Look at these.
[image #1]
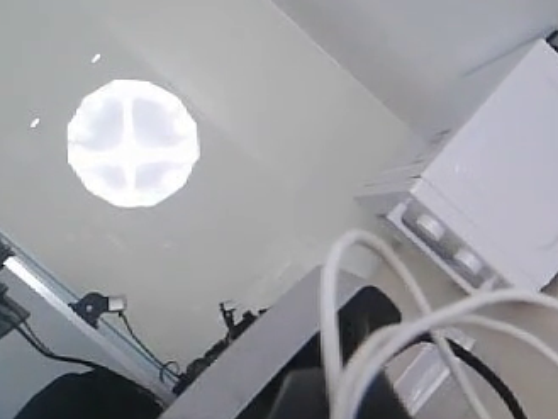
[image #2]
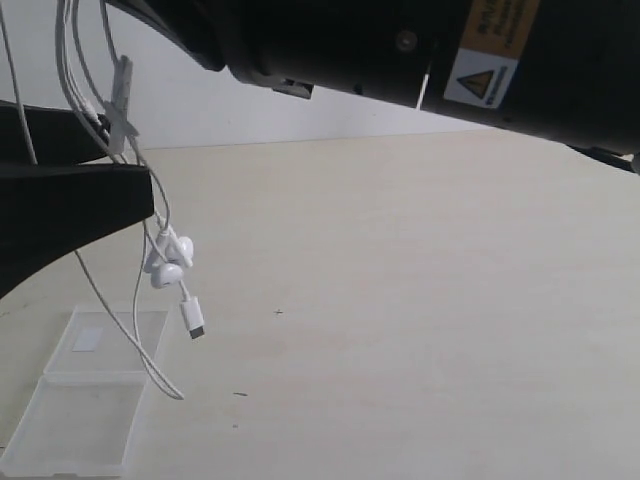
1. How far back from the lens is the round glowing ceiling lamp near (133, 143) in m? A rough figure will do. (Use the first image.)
2.2 m
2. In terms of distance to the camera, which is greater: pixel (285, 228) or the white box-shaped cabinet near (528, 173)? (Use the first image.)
pixel (285, 228)
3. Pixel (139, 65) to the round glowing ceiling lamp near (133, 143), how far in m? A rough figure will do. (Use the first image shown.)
0.2 m
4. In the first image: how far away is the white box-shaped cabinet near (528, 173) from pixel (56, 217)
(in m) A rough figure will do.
1.4 m
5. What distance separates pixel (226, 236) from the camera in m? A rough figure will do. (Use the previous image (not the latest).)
2.2 m
